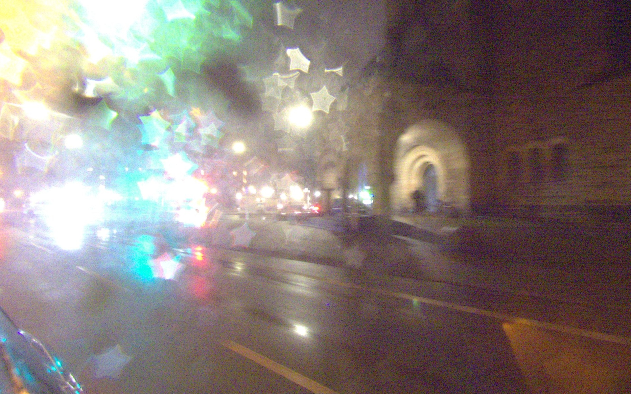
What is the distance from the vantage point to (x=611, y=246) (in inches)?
340

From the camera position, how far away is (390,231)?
13629 mm

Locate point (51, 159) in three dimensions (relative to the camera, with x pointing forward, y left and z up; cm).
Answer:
(5931, 4694, 635)

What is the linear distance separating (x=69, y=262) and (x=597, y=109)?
18.6 m

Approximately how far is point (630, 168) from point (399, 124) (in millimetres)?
8527

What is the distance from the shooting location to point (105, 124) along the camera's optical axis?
54760mm

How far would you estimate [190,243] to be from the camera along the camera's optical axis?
12899mm

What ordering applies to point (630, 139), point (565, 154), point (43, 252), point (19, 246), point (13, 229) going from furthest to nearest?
point (13, 229) → point (565, 154) → point (630, 139) → point (19, 246) → point (43, 252)

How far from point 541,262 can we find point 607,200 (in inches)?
324

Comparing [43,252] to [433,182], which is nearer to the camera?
[43,252]

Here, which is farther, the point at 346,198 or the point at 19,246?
the point at 346,198

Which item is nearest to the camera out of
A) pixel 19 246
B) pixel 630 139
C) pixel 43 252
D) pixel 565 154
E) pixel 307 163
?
pixel 43 252

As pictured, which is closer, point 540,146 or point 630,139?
point 630,139

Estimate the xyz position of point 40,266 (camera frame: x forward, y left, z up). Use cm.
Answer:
(754, 621, -158)

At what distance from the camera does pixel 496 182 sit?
55.4ft

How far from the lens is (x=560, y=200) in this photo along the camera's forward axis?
14.1 meters

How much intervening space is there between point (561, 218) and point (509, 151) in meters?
3.96

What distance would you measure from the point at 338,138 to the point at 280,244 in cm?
886

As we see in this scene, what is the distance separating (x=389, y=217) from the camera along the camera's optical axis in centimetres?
1392

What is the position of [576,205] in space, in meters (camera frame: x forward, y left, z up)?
(13.55, -11.00, -0.39)

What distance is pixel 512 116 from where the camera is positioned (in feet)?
53.2

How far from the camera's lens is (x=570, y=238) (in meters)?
10.1

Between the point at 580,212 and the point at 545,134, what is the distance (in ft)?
12.0
